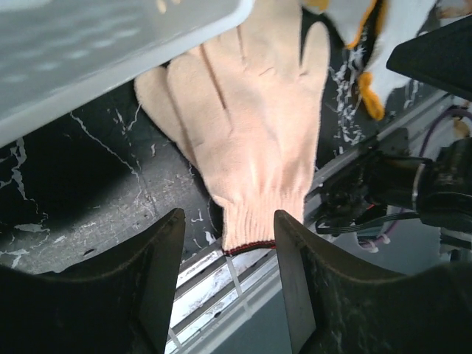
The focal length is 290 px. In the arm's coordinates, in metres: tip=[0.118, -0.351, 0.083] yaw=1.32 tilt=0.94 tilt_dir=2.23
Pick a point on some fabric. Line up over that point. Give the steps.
Fabric: at (237, 101)
Spot straight below the gripper: (163, 191)
Gap right in the picture ≈ 0.050 m
Gap up in the picture ≈ 0.063 m
Picture right, in the arm's axes = (cos(yaw), sin(yaw)) = (cos(1.32), sin(1.32)) = (0.248, 0.969)
Picture up, in the arm's axes = (-sin(yaw), cos(yaw)) = (-0.969, 0.248)
Move = gap right × picture right + gap up × picture up = 0.050 × (0.248, 0.969) + 0.063 × (-0.969, 0.248) = (-0.049, 0.064) m
Goal = tip + move = (0.118, -0.351) + (-0.049, 0.064) = (0.069, -0.287) m
Distance to move = √((-0.049)² + 0.064²) = 0.081 m
Lined up before the move (within 0.02 m)? 0.081 ≥ 0.02, so no
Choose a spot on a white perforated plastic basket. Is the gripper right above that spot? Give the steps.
White perforated plastic basket: at (68, 51)
Spot straight below the gripper: (163, 191)
Gap right in the picture ≈ -0.054 m
Gap up in the picture ≈ 0.085 m
Picture right, in the arm's axes = (cos(yaw), sin(yaw)) = (cos(1.32), sin(1.32)) = (0.248, 0.969)
Picture up, in the arm's axes = (-sin(yaw), cos(yaw)) = (-0.969, 0.248)
Move = gap right × picture right + gap up × picture up = -0.054 × (0.248, 0.969) + 0.085 × (-0.969, 0.248) = (-0.096, -0.031) m
Goal = tip + move = (0.118, -0.351) + (-0.096, -0.031) = (0.022, -0.382) m
Distance to move = √((-0.096)² + (-0.031)²) = 0.101 m
Lined up (within 0.02 m)? 0.101 ≥ 0.02, so no
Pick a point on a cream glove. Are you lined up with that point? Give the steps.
Cream glove: at (348, 15)
Spot straight below the gripper: (163, 191)
Gap right in the picture ≈ 0.195 m
Gap up in the picture ≈ 0.155 m
Picture right, in the arm's axes = (cos(yaw), sin(yaw)) = (cos(1.32), sin(1.32)) = (0.248, 0.969)
Picture up, in the arm's axes = (-sin(yaw), cos(yaw)) = (-0.969, 0.248)
Move = gap right × picture right + gap up × picture up = 0.195 × (0.248, 0.969) + 0.155 × (-0.969, 0.248) = (-0.102, 0.227) m
Goal = tip + move = (0.118, -0.351) + (-0.102, 0.227) = (0.016, -0.124) m
Distance to move = √((-0.102)² + 0.227²) = 0.249 m
Lined up (within 0.02 m)? 0.249 ≥ 0.02, so no
